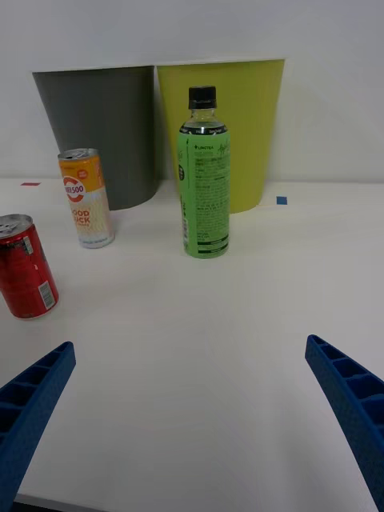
The dark red can located at (26, 266) lies at a distance from the gray bin located at (102, 133) of about 27.9 centimetres.
A grasp on the orange-and-white can located at (86, 198) requires a jaw opening of about 5.3 centimetres.
The distance between the lens and the dark red can located at (26, 266) is 31.0 centimetres.
Relative to the camera, the green-label plastic bottle sits at a depth of 37.0 centimetres.
The estimated depth of the light green bin located at (240, 127) from the camera is 45.9 centimetres.
The actual length of the orange-and-white can located at (86, 198) is close to 14.0 centimetres.
